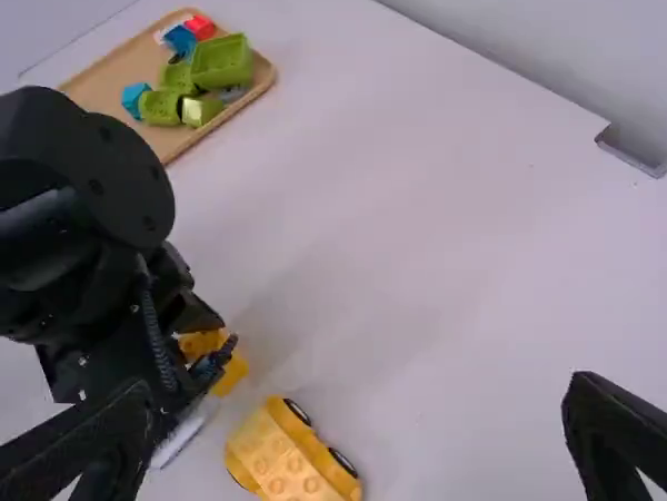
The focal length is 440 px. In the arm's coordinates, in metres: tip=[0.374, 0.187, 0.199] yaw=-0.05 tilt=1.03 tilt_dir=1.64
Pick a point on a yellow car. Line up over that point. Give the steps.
Yellow car: pixel (278, 459)
Spot straight below the gripper: (434, 477)
Gap right in the picture ≈ -0.097 m
Gap up in the picture ≈ 0.009 m
Picture right, in the arm's axes = (cos(yaw), sin(yaw)) = (cos(-0.05), sin(-0.05)) = (0.999, -0.050)
Picture up, in the arm's axes = (-sin(yaw), cos(yaw)) = (0.050, 0.999)
Move = gap right * picture right + gap up * picture up = -0.097 * (0.999, -0.050) + 0.009 * (0.050, 0.999) = (-0.096, 0.014) m
Target = tip + move = (0.374, 0.187) + (-0.096, 0.014) = (0.278, 0.201) m
Length of the move = sqrt((-0.096)^2 + 0.014^2) = 0.097 m
Lined up before moving (within 0.02 m)? 0.097 >= 0.02, so no
